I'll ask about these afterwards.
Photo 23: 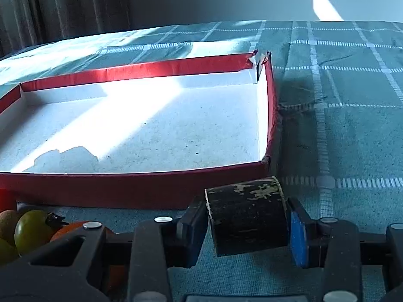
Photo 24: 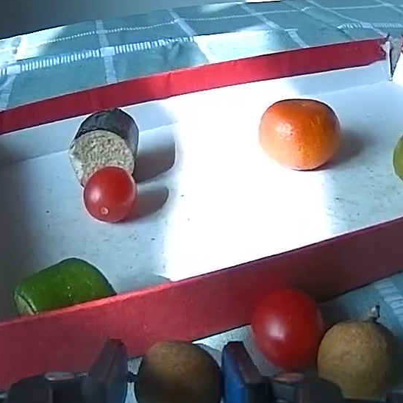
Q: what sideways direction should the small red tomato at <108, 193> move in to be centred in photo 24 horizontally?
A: right
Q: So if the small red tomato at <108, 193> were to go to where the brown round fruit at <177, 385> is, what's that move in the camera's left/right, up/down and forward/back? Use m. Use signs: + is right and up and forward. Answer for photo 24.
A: 0.031, -0.054, -0.115
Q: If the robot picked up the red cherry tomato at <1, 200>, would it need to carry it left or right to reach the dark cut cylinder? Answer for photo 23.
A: right
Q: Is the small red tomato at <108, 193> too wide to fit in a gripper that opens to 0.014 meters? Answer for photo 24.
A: yes
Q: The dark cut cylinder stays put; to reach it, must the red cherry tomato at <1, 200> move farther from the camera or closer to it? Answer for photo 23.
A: closer
